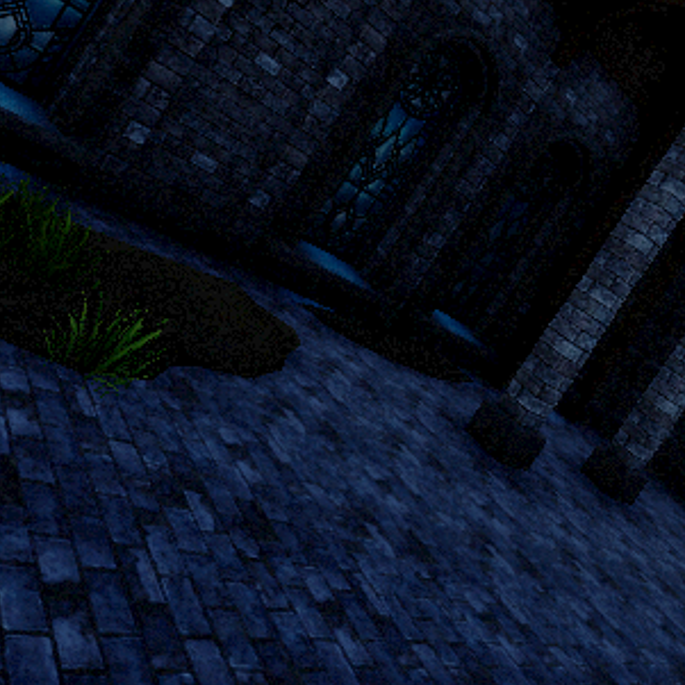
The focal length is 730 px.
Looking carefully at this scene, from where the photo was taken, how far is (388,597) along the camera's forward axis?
4774mm

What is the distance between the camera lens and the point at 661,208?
8.45 m

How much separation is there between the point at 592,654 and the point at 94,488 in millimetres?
3918

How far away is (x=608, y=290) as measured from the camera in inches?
343

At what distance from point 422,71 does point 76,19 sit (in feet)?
15.6

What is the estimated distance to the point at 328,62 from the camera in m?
9.52

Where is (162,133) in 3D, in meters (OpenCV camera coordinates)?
(-2.14, -2.61, 9.12)

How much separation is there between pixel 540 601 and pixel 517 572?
1.13ft

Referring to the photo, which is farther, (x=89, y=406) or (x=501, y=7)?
(x=501, y=7)

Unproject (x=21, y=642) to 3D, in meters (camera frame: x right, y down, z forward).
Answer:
(-1.13, 1.07, 3.05)

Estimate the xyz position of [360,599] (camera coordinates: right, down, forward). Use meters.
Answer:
(0.15, 1.49, 4.58)

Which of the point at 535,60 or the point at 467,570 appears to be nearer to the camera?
the point at 467,570

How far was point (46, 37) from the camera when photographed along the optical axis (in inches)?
332

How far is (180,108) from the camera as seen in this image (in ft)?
29.7

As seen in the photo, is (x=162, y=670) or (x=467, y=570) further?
(x=467, y=570)

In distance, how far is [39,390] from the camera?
15.4 ft

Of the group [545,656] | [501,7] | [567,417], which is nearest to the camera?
[545,656]

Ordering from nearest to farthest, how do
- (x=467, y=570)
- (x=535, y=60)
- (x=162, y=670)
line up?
(x=162, y=670), (x=467, y=570), (x=535, y=60)

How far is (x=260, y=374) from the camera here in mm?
7089

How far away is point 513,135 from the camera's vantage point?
37.5ft

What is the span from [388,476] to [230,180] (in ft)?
16.4

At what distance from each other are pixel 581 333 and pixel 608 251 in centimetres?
111

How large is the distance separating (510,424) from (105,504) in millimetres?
6010
